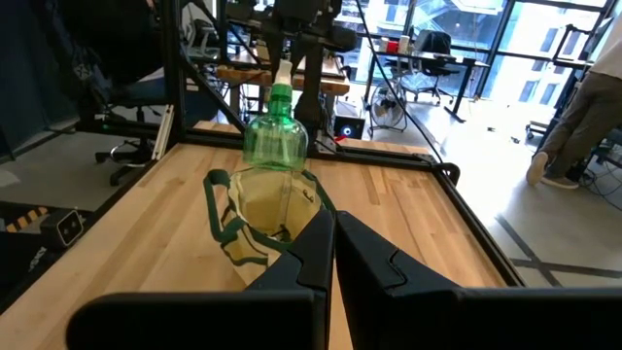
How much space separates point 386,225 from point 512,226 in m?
2.056

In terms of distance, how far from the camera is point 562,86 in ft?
12.448

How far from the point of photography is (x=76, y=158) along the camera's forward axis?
2387mm

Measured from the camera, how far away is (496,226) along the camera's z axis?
7.240ft

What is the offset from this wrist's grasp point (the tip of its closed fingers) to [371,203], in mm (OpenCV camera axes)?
(131, 49, 606)

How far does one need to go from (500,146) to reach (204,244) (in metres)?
3.932

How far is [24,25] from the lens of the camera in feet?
7.787

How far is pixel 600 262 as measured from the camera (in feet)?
6.442

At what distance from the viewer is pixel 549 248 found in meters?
2.037

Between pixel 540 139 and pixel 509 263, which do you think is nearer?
pixel 509 263

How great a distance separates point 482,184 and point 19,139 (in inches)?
147.43

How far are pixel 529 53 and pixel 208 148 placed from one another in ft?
15.215

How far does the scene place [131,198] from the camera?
24.56 inches

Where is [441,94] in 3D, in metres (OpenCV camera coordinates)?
(1.803, -1.077, 4.285)

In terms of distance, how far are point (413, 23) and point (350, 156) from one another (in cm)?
383.9

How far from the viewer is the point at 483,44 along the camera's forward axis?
4038mm

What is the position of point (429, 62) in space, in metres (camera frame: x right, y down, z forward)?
(1.445, -1.341, 3.794)

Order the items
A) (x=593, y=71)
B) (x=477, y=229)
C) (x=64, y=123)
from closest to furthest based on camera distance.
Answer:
(x=477, y=229)
(x=593, y=71)
(x=64, y=123)

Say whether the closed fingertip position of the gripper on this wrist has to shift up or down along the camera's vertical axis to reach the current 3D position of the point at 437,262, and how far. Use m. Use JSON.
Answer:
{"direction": "down", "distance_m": 0.141}

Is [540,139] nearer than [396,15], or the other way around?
[540,139]

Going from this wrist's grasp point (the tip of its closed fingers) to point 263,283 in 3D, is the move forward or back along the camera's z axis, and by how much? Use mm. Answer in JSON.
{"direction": "back", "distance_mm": 48}

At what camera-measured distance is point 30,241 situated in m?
0.542

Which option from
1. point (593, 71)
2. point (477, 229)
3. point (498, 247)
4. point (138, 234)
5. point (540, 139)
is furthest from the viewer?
point (540, 139)

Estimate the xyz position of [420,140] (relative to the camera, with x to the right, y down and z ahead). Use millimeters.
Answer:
(1164, -350, 3309)

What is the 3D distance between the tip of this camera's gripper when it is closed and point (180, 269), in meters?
0.447

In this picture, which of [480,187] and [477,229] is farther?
[480,187]

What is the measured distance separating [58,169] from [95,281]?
232.4cm
